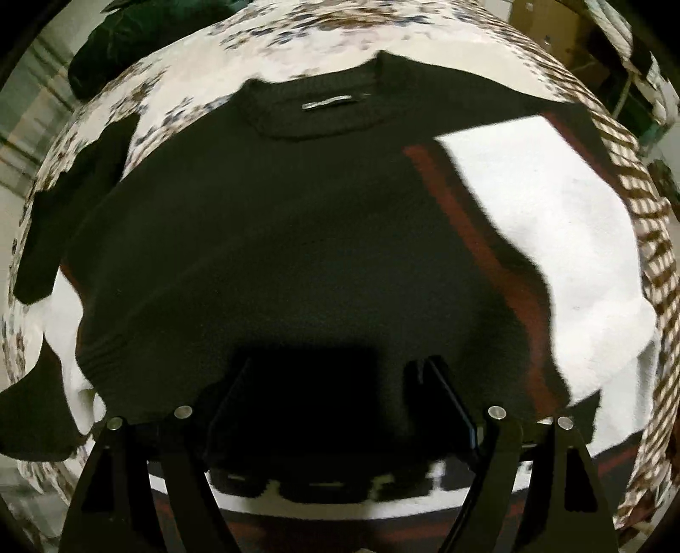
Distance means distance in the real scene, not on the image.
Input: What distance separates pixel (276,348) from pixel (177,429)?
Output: 7.3 cm.
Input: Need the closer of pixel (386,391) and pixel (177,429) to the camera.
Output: Pixel (177,429).
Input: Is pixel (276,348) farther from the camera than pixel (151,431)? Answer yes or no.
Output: Yes.
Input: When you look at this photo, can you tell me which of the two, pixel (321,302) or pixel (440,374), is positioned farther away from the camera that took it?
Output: Pixel (321,302).
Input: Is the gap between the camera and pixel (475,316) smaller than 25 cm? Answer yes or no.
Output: Yes.
